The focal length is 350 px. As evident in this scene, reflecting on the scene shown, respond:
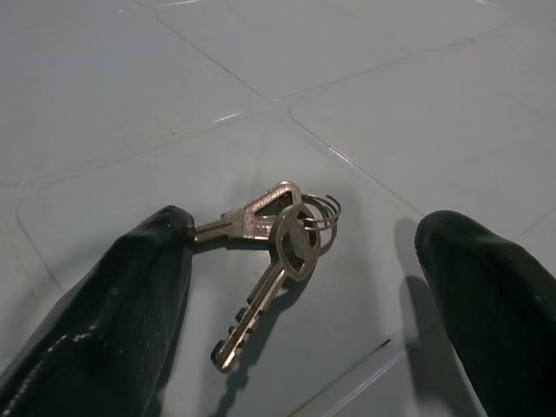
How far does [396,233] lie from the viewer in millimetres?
119

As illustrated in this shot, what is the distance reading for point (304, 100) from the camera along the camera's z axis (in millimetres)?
159

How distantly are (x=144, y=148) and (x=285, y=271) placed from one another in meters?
0.075

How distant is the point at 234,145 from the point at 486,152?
0.107 metres

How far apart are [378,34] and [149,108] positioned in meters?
0.144

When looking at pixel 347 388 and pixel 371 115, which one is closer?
pixel 347 388

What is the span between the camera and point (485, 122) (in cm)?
16.5

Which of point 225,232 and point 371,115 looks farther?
point 371,115

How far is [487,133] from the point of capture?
0.526 ft

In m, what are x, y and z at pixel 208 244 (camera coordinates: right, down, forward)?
(-0.021, 0.012, 0.108)

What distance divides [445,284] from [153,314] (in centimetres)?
6.5

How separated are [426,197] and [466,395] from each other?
6.7 centimetres

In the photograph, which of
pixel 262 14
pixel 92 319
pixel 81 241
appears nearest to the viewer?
pixel 92 319

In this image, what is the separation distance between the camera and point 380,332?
0.096m

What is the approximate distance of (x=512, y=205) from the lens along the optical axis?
13.4 centimetres

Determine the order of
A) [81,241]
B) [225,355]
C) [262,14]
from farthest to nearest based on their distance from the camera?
1. [262,14]
2. [81,241]
3. [225,355]

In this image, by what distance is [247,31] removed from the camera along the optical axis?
0.196m

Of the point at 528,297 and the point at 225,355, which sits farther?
the point at 225,355

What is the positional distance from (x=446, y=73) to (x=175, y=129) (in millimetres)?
146

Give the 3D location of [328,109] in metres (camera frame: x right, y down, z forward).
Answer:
(0.023, -0.042, 0.157)

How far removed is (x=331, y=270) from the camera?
108 mm

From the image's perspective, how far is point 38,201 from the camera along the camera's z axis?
0.366ft

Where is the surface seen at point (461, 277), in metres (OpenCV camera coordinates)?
(0.040, 0.016, 0.077)
